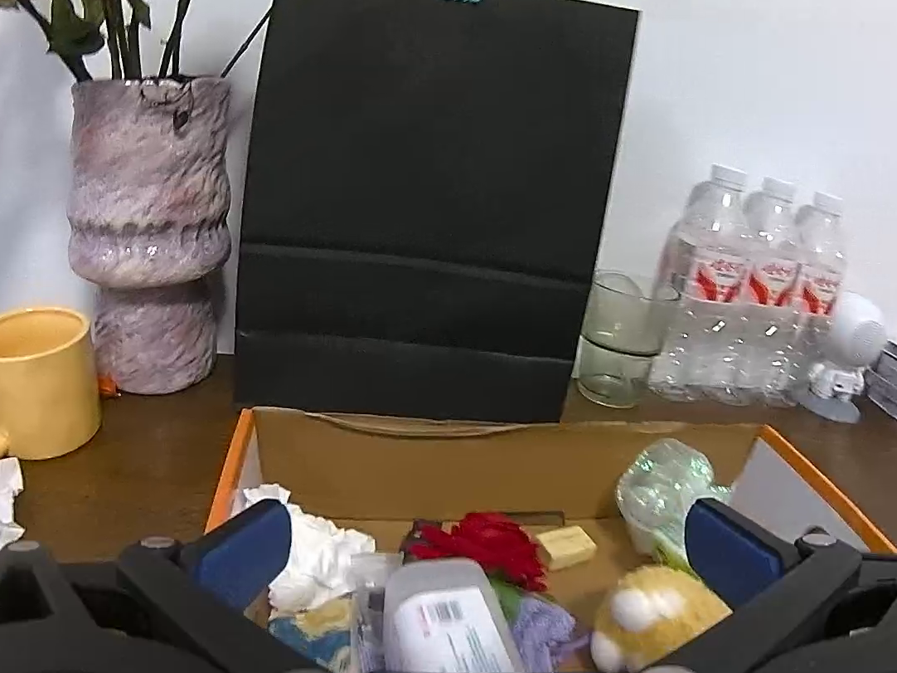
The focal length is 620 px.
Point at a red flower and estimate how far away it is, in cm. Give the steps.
Position in the image: (485, 539)
Edge pixels: (425, 526), (539, 558)
Apparent span = sqrt((539 - 425)**2 + (558 - 526)**2) = 118 px
Physical span ~ 5.5 cm
Depth = focal length * physical span / apparent span = 620 * 5.5 / 118 = 28.9 cm
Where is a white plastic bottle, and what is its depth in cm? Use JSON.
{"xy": [701, 352], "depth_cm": 57.1}
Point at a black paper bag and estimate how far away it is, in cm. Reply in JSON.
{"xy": [434, 146], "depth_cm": 40.3}
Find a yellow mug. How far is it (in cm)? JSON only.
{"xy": [29, 382], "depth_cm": 31.2}
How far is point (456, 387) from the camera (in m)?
0.465
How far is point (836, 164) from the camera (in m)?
0.566
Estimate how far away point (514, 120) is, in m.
0.401
